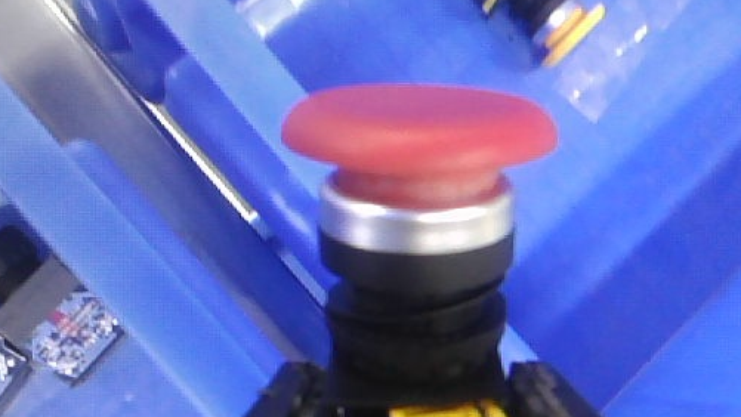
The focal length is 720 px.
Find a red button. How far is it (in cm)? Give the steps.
Location: (407, 145)
Edges: (289, 145), (555, 145)
Apparent span = 555 - 289 = 266 px
Real span ≈ 3.7 cm
Depth = focal length * real span / apparent span = 720 * 3.7 / 266 = 10.0 cm
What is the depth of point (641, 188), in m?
0.38
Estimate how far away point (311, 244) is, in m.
0.19
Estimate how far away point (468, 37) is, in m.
0.36
